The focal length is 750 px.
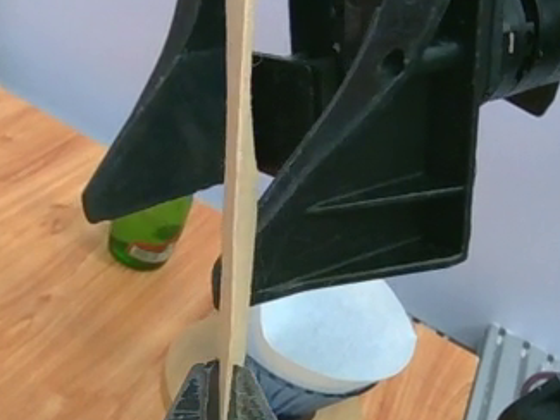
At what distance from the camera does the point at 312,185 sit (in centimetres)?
21.2

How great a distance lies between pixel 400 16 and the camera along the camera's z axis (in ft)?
0.687

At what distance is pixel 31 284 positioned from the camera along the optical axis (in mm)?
625

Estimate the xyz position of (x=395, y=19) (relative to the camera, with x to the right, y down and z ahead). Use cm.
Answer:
(3.1, -5.1, 21.0)

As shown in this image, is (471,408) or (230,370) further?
(471,408)

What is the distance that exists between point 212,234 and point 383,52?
1.957ft

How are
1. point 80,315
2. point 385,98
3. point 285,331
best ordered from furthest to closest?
point 80,315 → point 285,331 → point 385,98

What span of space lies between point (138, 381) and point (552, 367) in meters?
0.479

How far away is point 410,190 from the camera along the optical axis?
22.8 centimetres

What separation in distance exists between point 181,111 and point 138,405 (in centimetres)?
33.5

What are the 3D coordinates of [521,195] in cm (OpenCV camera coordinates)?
(24.7, -1.3, 79.2)

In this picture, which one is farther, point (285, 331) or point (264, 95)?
point (285, 331)

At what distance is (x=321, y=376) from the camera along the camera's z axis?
0.338 meters

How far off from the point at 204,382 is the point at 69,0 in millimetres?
844

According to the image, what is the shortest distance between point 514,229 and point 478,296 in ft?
0.299

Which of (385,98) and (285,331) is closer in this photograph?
(385,98)

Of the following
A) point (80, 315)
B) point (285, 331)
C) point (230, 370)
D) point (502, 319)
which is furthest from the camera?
point (502, 319)

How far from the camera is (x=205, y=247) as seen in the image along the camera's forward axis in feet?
2.530

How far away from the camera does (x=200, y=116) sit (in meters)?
0.296

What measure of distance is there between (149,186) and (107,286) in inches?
15.41

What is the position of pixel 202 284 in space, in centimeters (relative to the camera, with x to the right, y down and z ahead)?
(-7.6, 7.3, 71.5)

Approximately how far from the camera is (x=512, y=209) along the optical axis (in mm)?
801

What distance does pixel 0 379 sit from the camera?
0.528 m
